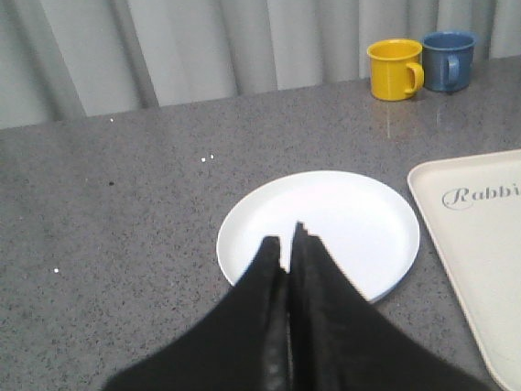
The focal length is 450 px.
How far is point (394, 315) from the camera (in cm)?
35.1
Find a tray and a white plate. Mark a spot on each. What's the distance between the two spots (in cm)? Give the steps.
Tray: at (504, 215), depth ≈ 41.8 cm
White plate: at (364, 222), depth ≈ 44.1 cm
Difference across the image ≈ 12.5 cm
Depth difference = 44.1 − 41.8 = 2.3 cm
Distance = √(difference across the image² + depth difference²) = √(12.5² + 2.3²) = 12.7 cm
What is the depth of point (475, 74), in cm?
68.2
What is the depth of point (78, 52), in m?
0.663
